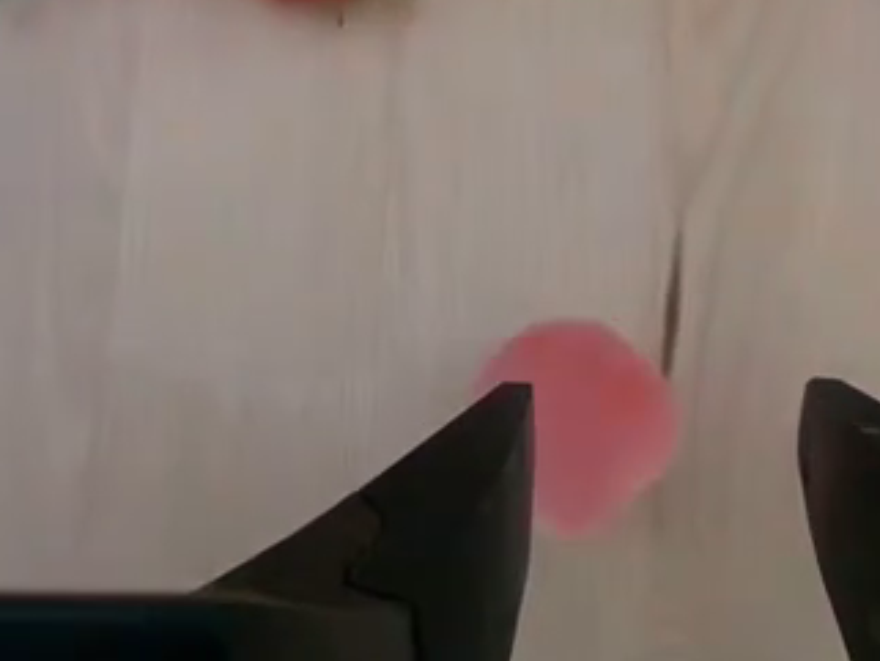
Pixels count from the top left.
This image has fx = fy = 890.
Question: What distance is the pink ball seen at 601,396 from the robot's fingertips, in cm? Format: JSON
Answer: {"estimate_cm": 3.6}

